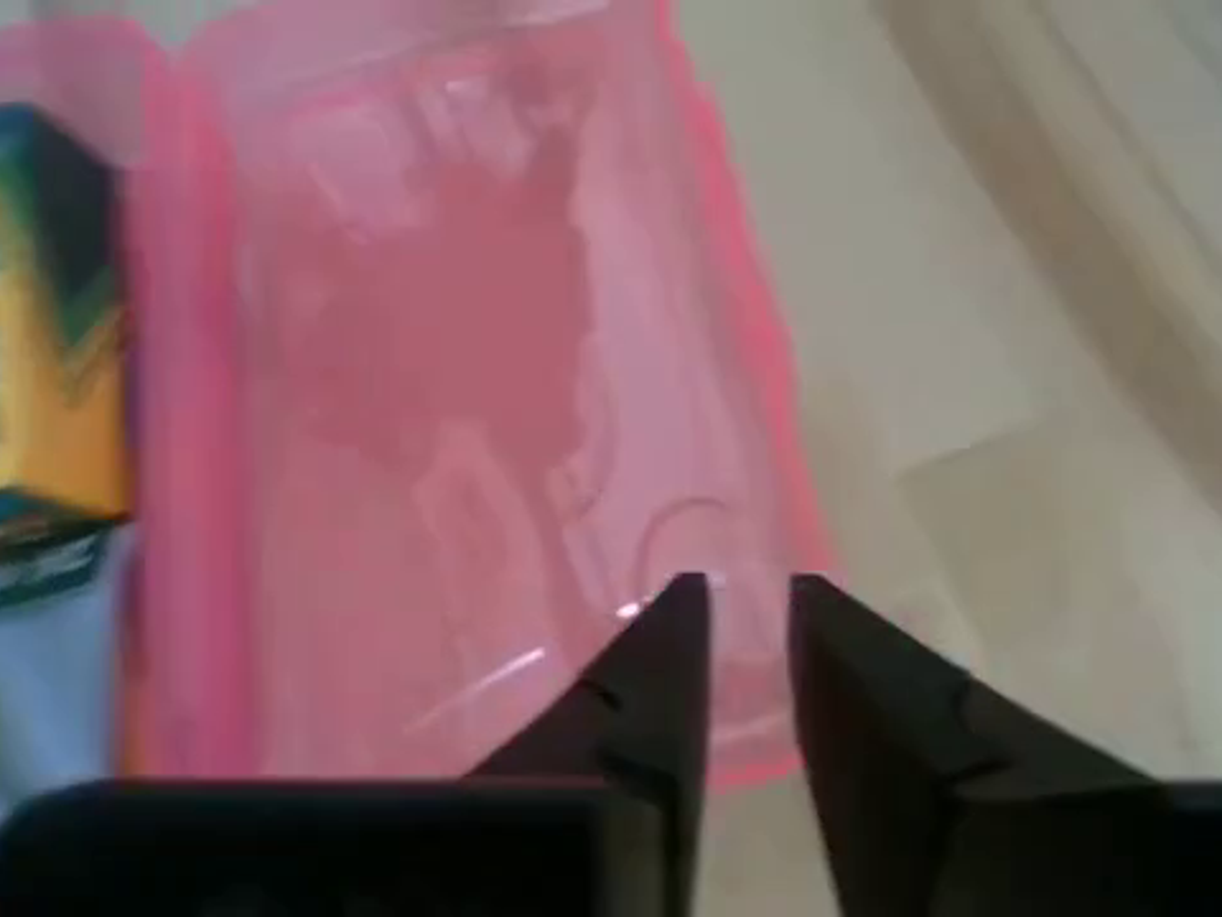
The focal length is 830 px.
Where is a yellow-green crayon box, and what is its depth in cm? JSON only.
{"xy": [11, 332], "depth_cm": 17.9}
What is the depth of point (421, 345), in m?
0.22
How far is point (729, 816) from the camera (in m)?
0.18
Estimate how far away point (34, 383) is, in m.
0.18
